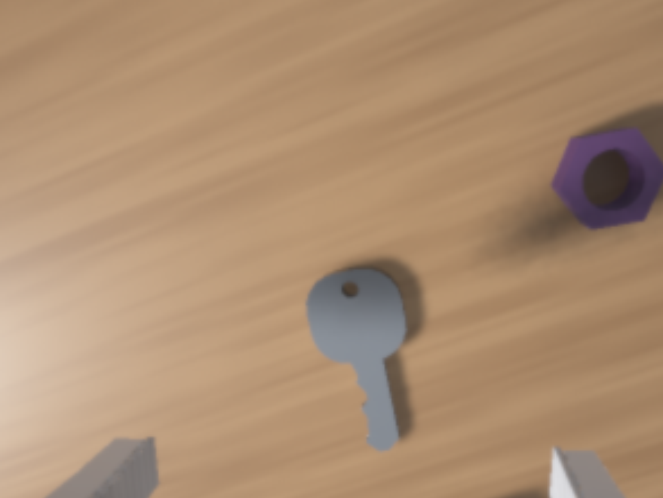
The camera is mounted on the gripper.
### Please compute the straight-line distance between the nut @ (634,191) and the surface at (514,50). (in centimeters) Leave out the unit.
4

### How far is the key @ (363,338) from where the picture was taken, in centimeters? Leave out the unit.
14

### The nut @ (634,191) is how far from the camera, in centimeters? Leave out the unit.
12

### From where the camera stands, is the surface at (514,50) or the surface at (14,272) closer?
surface at (514,50)

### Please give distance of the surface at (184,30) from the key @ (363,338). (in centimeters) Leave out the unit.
8

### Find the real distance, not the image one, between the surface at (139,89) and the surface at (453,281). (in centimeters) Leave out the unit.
8

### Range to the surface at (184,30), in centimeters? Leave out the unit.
14

